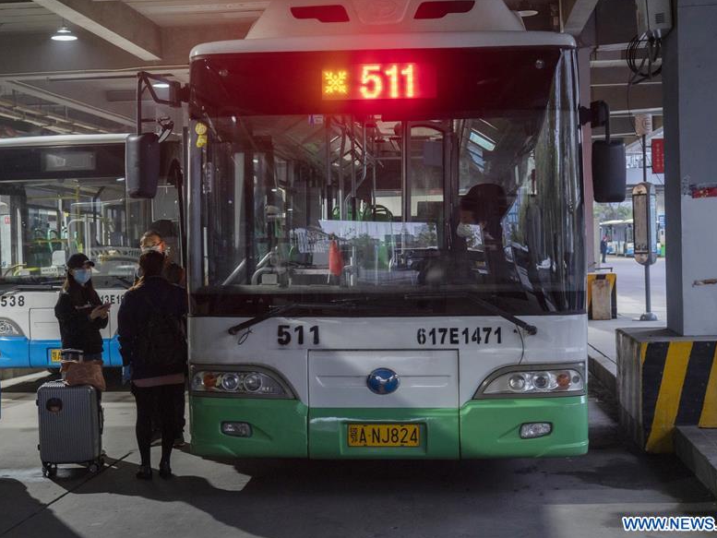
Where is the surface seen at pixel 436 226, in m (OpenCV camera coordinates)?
(0.49, -0.27, 5.71)

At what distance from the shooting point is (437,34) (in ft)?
18.9

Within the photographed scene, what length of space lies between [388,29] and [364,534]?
3.18 m

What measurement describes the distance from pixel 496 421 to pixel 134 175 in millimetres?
2789

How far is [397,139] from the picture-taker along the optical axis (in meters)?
5.72

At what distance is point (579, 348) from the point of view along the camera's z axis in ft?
18.6

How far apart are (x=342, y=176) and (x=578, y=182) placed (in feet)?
4.85

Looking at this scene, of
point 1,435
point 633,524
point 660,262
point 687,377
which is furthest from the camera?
point 660,262

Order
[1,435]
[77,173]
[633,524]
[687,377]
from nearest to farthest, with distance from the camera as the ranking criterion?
[633,524] < [687,377] < [1,435] < [77,173]

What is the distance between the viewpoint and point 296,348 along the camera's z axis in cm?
566

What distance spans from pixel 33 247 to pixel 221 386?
5.71 m

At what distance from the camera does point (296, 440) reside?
222 inches

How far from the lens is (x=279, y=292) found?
18.7 ft

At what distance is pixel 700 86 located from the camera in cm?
707

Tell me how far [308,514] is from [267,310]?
4.30ft

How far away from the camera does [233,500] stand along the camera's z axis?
6.05 meters

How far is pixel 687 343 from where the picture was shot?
6.94m

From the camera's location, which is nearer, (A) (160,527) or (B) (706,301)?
(A) (160,527)

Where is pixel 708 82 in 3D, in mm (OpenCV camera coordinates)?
(2725, -1453, 7068)

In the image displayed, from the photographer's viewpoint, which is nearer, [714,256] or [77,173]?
[714,256]

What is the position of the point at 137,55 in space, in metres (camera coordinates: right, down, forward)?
(-3.91, -3.76, 15.94)

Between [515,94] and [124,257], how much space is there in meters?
6.30

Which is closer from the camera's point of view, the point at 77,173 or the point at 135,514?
the point at 135,514
